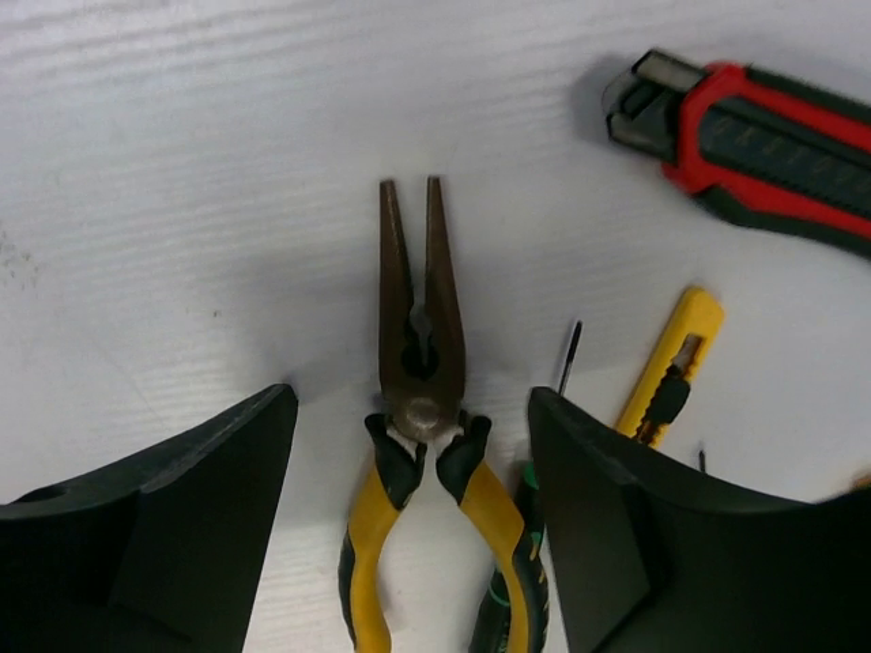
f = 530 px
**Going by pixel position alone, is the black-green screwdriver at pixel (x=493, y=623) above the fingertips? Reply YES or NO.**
NO

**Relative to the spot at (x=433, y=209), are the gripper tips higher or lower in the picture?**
lower

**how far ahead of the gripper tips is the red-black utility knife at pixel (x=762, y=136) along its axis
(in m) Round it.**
approximately 0.02 m

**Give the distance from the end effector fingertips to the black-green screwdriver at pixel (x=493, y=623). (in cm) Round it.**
approximately 9 cm

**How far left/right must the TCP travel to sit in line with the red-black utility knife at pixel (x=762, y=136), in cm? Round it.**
right by 8 cm

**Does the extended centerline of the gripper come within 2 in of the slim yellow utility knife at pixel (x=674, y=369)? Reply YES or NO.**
NO

